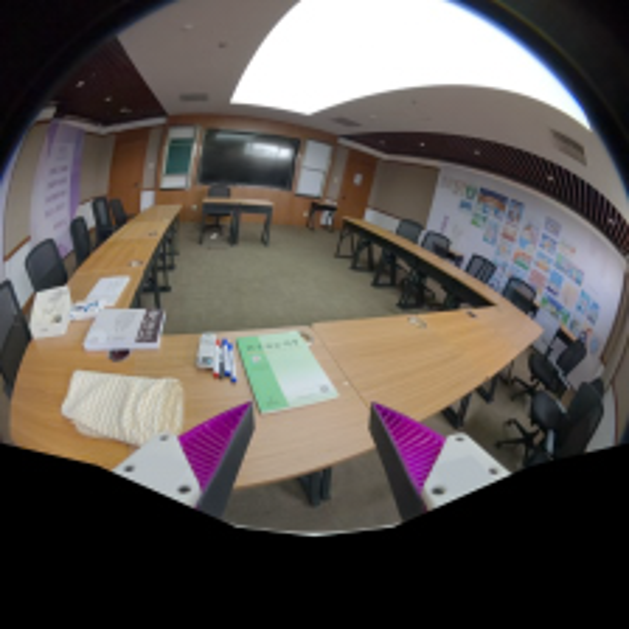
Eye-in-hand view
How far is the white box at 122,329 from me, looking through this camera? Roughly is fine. 58 centimetres
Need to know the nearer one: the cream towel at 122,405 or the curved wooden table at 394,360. The cream towel
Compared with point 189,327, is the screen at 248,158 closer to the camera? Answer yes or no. No
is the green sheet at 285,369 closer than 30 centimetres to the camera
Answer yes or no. No
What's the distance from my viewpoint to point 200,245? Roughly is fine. 359 centimetres
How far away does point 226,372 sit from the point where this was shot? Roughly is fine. 59 centimetres
